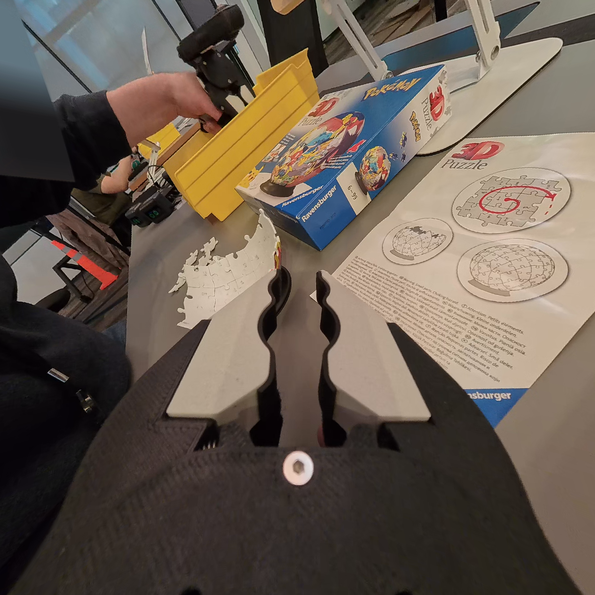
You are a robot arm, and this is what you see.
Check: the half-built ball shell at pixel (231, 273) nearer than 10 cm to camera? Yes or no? No
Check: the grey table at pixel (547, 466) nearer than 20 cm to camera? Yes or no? Yes
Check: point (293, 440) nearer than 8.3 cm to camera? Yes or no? No
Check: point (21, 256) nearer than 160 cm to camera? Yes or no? No
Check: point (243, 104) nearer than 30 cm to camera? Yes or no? No
